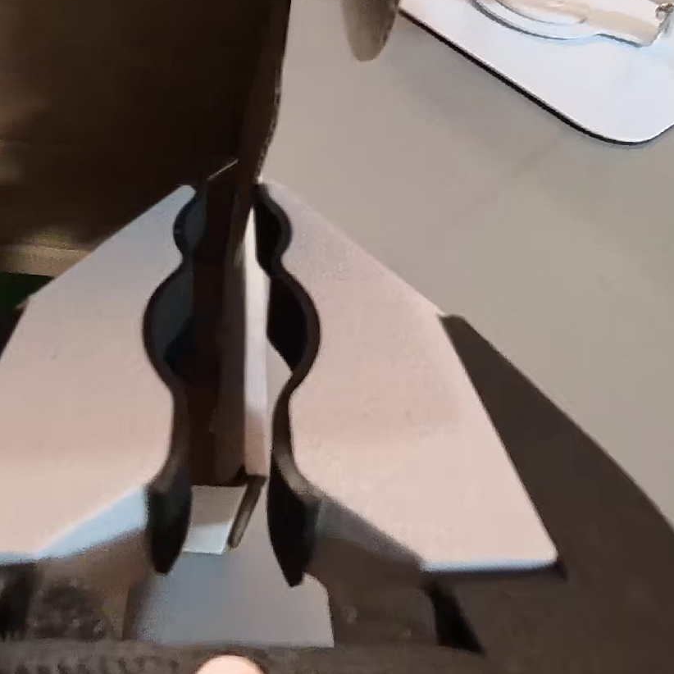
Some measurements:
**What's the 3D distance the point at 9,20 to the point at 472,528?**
138 millimeters

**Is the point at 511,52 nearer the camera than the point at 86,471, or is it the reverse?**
the point at 86,471

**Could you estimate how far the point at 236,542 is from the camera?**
180 millimeters

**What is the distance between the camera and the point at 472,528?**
73 millimeters

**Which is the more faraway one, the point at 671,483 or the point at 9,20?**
the point at 671,483

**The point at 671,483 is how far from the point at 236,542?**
145 millimeters

